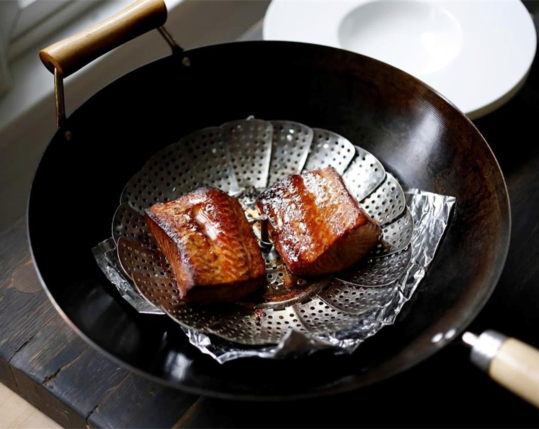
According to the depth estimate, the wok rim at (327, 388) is 64.9 centimetres from the camera.
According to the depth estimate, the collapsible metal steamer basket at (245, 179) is 83.9 centimetres from the camera.
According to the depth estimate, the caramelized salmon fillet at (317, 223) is 75.9 centimetres from the camera.
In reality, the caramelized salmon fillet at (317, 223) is 7.8 centimetres wide.
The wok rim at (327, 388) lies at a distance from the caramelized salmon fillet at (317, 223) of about 15.5 centimetres.
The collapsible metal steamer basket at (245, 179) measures 23.7 centimetres across.
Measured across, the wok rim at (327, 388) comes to 30.9 centimetres.
